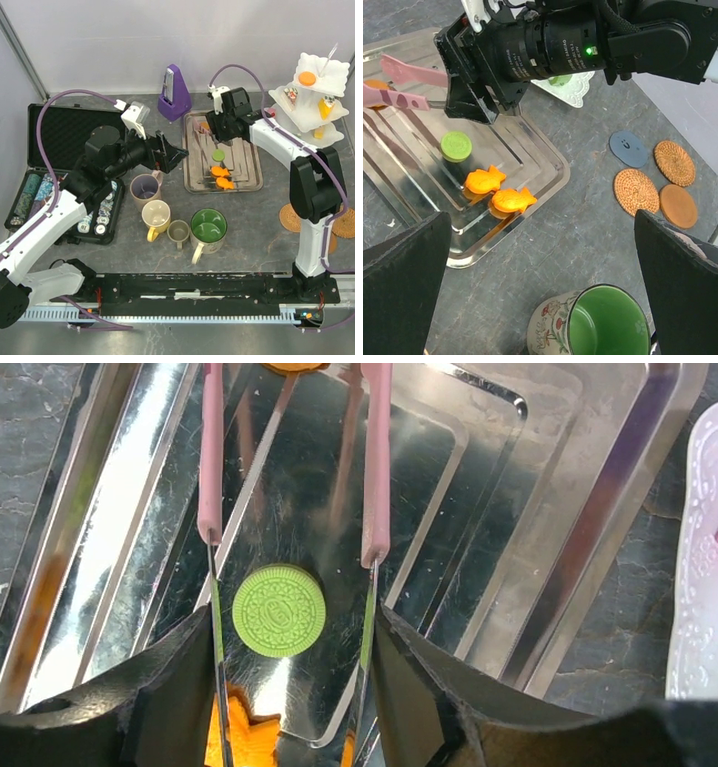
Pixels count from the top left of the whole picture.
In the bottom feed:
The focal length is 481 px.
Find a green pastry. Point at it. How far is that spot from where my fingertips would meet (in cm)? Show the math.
Where the fingertips would meet: at (294, 615), depth ~ 15.0 cm
Green pastry: at (278, 610), depth ~ 22.9 cm
Forward = object depth - fingertip depth = 22.9 - 15.0 = 7.9 cm
Right of the fingertips ~ -0.8 cm
Down from the fingertips ~ 0.7 cm
Distance = sqrt(forward**2 + right**2 + down**2) = sqrt(7.9**2 + (-0.8)**2 + 0.7**2) = 8.0 cm
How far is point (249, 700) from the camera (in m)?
0.244
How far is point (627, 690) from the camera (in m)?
0.247
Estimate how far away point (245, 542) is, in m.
0.232
